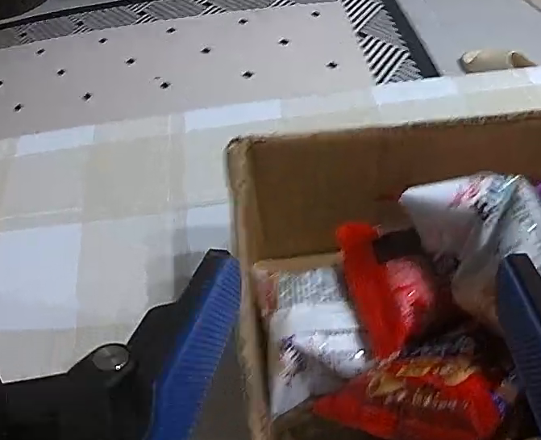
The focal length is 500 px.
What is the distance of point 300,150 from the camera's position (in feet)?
1.063

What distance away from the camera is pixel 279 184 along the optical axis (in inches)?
13.57

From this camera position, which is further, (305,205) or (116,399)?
(305,205)

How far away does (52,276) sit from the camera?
14.94 inches

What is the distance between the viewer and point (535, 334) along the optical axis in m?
0.092

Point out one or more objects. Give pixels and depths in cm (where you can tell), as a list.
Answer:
- cardboard box [254, 238]
- checked tablecloth [44, 222]: 40.7 cm
- white packet [504, 238]

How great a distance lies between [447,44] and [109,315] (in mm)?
1465

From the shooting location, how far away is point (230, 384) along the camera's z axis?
326mm

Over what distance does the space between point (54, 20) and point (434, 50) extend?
1.519 meters

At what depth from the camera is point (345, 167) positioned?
1.101ft

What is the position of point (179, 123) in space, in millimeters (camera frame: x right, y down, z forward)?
(-89, -89, 463)

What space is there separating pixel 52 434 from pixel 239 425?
250 millimetres

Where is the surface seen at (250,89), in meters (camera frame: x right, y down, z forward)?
(-0.067, -0.394, 1.465)

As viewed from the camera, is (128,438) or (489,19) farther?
(489,19)

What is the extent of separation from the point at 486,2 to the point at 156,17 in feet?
4.233

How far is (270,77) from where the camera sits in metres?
1.492

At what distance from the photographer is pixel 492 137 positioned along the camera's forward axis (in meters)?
0.316

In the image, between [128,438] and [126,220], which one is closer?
[128,438]
